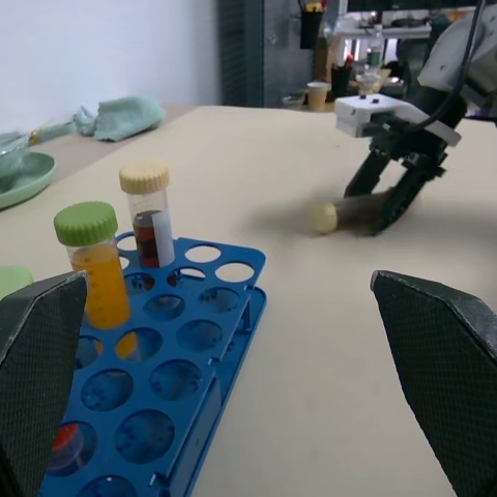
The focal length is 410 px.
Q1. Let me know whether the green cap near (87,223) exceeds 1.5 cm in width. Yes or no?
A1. yes

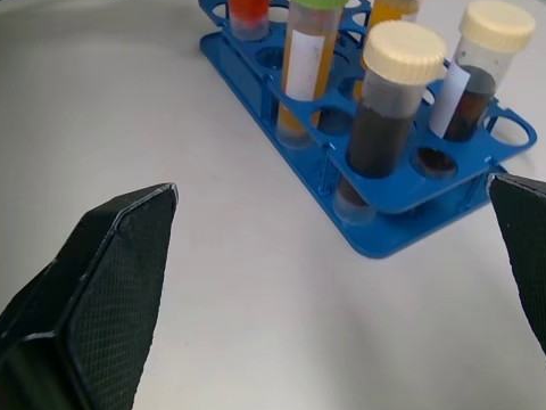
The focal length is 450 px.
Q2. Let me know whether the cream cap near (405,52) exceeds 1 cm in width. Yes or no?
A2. yes

